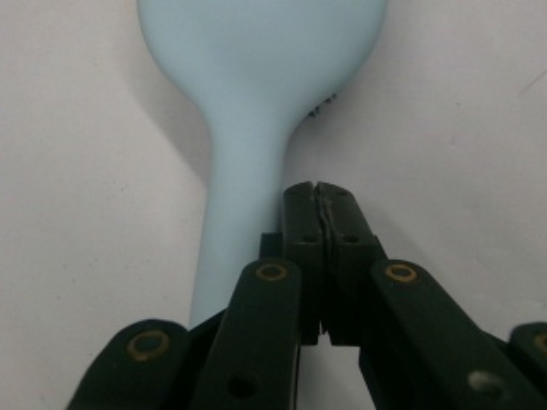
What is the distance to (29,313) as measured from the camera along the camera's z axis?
13.3cm

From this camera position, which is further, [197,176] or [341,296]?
[197,176]

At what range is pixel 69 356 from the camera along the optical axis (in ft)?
0.425

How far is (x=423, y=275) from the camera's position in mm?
72

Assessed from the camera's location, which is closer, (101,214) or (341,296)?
(341,296)

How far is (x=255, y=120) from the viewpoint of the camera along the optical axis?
0.093 m

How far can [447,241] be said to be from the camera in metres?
0.120

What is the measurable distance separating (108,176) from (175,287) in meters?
0.047

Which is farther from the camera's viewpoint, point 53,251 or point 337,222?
point 53,251

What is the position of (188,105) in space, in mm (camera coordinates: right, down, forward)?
(-30, -36, 135)

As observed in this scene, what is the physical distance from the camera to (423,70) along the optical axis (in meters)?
0.128

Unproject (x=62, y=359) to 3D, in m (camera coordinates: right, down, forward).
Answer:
(-0.073, 0.054, 0.130)

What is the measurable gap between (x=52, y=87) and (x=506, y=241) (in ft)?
0.561

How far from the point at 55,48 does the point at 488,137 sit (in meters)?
0.162

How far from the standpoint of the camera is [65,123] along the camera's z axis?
14.0 centimetres

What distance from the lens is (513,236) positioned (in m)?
0.118

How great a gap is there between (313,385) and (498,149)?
99mm

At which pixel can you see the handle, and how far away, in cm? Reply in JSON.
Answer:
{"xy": [243, 197], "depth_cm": 9.7}
